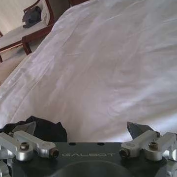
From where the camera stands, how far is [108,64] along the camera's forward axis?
607 millimetres

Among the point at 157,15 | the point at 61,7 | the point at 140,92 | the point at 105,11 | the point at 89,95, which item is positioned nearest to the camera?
the point at 140,92

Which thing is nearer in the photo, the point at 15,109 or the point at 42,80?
the point at 15,109

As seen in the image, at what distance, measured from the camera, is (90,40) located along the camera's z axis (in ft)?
2.73

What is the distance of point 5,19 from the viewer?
4.04m

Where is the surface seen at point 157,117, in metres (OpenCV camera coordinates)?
(0.134, 0.056, 0.389)

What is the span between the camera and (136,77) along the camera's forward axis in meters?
0.50

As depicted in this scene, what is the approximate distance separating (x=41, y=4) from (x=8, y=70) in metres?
1.30

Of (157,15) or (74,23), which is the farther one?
(74,23)

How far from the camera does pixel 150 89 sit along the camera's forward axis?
456 millimetres

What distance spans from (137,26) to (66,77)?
32.8cm

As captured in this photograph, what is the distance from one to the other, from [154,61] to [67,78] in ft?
0.93

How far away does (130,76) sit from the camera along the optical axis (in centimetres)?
51.6

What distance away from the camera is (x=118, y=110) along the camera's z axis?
45.4 cm

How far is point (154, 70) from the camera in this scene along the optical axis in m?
0.49

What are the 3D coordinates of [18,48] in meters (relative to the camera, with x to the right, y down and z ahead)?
(-1.573, -0.884, 4.151)

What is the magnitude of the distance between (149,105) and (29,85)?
486 mm

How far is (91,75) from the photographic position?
60.1cm

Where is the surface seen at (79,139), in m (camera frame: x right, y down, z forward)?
(-0.020, 0.113, 0.431)

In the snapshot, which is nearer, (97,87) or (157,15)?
(97,87)

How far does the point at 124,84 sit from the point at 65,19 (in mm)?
1001

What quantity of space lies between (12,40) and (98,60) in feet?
10.52

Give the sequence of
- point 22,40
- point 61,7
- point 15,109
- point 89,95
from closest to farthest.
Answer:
1. point 89,95
2. point 15,109
3. point 22,40
4. point 61,7
